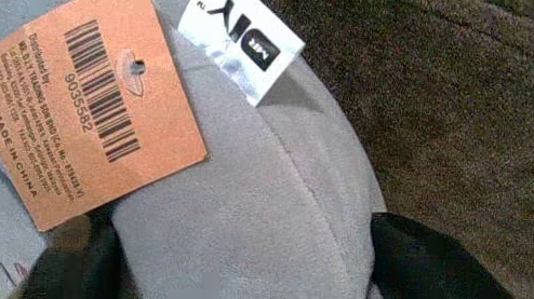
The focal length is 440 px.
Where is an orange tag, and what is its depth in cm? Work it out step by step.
Position in the image: (88, 117)
Edge pixels: (46, 13), (127, 192)
Size in pixels = sqrt((127 - 46)^2 + (192 - 13)^2) = 196 px
Physical size: about 3.8 cm
Depth = focal length * physical size / size in pixels = 440 * 3.8 / 196 = 8.5 cm
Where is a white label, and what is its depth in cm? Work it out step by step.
Position in the image: (225, 19)
Edge pixels: (210, 58), (264, 4)
Size in pixels = sqrt((264 - 210)^2 + (58 - 4)^2) = 76 px
Physical size: about 1.3 cm
Depth = focal length * physical size / size in pixels = 440 * 1.3 / 76 = 7.5 cm
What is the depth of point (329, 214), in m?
0.079
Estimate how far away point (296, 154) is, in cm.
7.9
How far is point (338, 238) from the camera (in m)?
0.078
